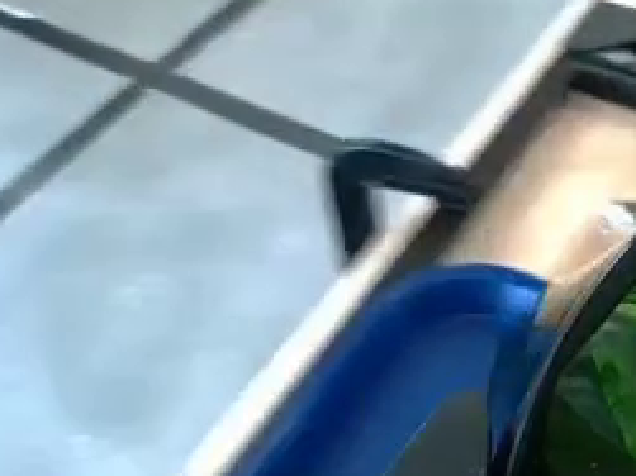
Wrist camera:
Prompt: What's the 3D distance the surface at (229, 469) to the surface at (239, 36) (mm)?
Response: 1850

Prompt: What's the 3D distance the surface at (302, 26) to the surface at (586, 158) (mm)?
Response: 1695

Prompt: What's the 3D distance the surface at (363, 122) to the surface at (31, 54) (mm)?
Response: 950

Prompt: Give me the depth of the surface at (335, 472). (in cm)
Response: 39.8

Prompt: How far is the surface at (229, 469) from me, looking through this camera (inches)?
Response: 15.5

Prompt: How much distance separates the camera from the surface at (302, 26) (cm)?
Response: 212.0

